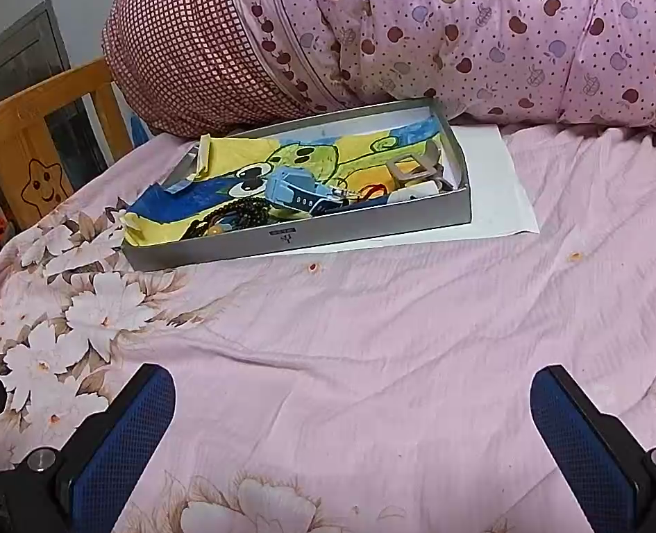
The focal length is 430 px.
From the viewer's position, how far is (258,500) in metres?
0.19

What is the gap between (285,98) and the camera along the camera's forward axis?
57.8cm

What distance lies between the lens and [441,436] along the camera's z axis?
203mm

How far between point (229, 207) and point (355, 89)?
0.25 meters

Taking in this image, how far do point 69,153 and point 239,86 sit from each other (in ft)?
4.38

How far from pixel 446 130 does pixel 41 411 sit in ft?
1.60

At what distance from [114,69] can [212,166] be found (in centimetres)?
33.9

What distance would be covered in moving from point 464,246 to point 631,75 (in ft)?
0.90

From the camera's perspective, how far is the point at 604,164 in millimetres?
356

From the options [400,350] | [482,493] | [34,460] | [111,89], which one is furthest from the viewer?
[111,89]

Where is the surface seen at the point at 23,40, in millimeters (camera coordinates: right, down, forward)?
(-1213, -854, 1177)

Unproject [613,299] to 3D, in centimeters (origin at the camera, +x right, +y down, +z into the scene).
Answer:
(18.7, 2.4, 23.6)

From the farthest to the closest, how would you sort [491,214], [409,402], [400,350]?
1. [491,214]
2. [400,350]
3. [409,402]

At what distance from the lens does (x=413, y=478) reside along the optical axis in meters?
0.19

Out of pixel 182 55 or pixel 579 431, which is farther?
pixel 182 55

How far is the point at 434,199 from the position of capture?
0.34 metres

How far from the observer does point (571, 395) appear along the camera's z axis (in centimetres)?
8.7

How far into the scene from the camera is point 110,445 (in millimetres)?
77

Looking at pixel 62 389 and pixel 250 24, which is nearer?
pixel 62 389

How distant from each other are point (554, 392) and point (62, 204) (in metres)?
0.64

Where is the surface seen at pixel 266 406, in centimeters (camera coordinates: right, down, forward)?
(-3.7, 8.4, 24.6)

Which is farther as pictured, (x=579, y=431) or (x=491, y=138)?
(x=491, y=138)

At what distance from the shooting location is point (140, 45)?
56.3 cm
